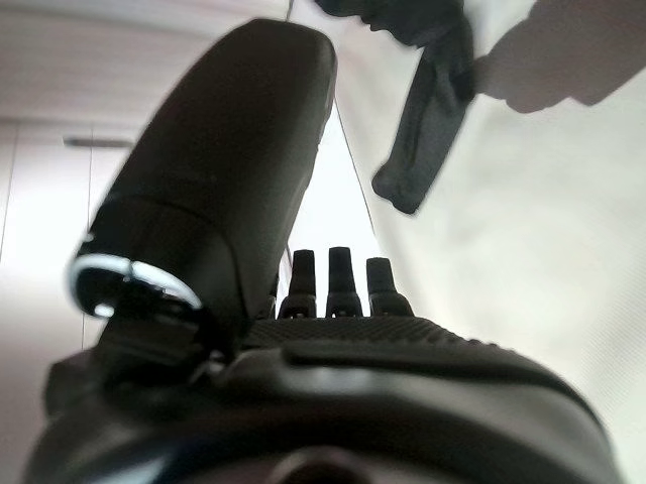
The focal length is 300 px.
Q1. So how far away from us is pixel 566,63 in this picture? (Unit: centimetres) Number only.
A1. 24.4

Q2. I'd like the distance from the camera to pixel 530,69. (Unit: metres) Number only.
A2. 0.269

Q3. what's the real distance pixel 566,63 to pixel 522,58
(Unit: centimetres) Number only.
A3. 4.0

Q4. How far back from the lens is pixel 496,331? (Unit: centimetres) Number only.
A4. 30.2

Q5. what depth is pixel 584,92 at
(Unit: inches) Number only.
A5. 9.2

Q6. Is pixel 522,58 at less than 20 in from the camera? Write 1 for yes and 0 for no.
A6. 1

